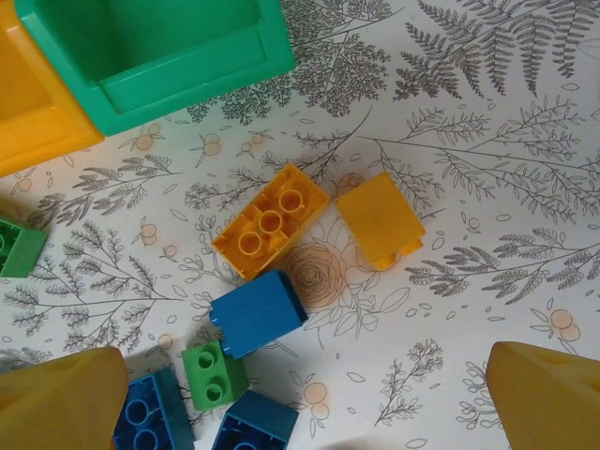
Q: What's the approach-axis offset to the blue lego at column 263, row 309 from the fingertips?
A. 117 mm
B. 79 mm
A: B.
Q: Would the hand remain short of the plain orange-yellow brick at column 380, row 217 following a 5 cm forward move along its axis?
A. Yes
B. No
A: A.
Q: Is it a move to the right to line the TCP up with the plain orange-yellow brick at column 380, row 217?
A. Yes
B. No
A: A.
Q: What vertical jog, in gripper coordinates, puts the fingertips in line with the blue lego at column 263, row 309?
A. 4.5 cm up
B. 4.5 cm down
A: B.
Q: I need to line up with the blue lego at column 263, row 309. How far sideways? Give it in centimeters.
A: 2.0 cm left
